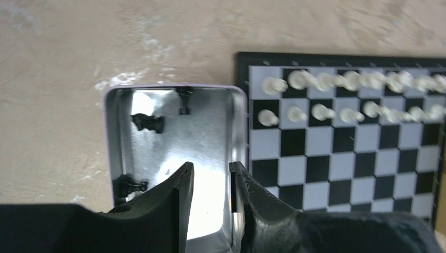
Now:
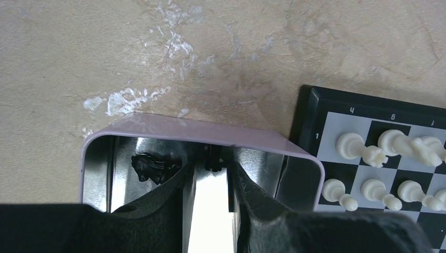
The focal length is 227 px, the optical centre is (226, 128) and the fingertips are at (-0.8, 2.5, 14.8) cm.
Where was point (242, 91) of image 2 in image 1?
[195, 64]
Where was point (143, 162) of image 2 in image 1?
[139, 117]
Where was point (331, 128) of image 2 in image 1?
[254, 76]
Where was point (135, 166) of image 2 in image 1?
[134, 121]
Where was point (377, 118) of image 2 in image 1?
[284, 65]
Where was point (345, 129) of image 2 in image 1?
[264, 76]
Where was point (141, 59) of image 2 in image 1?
[127, 53]
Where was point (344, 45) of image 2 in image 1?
[255, 24]
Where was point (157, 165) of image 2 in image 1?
[148, 117]
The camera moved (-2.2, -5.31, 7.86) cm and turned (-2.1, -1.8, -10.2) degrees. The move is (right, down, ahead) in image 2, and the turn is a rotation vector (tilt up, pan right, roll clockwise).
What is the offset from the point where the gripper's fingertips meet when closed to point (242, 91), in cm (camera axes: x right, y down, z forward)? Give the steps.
In image 1: (195, 64)
Lens distortion: small
With the camera's turn undone = (195, 64) rotated by (2.1, 1.8, 10.2) degrees = (215, 51)
Shift in y = 51 - 91 = -40 px
Pixels from centre = 51 - 128 = -77 px
Depth = (focal length * move down - pixels from centre * move ahead) / shift = (227 * (-5.31) - (-77) * 7.86) / (-40) = (-1205.37 - (-605.22)) / (-40) = -600.15 / (-40) = 15.0 cm
Right of the camera = (x - centre x) * depth / focal length = (242 - 226) * 15.0 / 227 = 1.1 cm
Down from the camera = (y - centre y) * depth / focal length = (91 - 128) * 15.0 / 227 = -2.4 cm
From the fingertips = (right, down, depth) - fingertips = (1.1, -2.4, 15.0) - (-0.8, 2.5, 14.8) = (1.9, -4.9, 0.2) cm
Between the fingers? no
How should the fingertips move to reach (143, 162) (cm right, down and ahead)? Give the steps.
In image 1: (139, 117)
Lens distortion: small
With the camera's turn undone = (139, 117) rotated by (2.1, 1.8, 10.2) degrees = (151, 94)
Shift in y = 94 - 162 = -68 px
Pixels from centre = 94 - 128 = -34 px
Depth = (focal length * move down - pixels from centre * move ahead) / shift = (227 * (-5.31) - (-34) * 7.86) / (-68) = (-1205.37 - (-267.24)) / (-68) = -938.13 / (-68) = 13.8 cm
Right of the camera = (x - centre x) * depth / focal length = (143 - 226) * 13.8 / 227 = -5.0 cm
Down from the camera = (y - centre y) * depth / focal length = (162 - 128) * 13.8 / 227 = 2.1 cm
From the fingertips = (right, down, depth) - fingertips = (-5.0, 2.1, 13.8) - (-0.8, 2.5, 14.8) = (-4.2, -0.4, -1.0) cm
Between the fingers? maybe
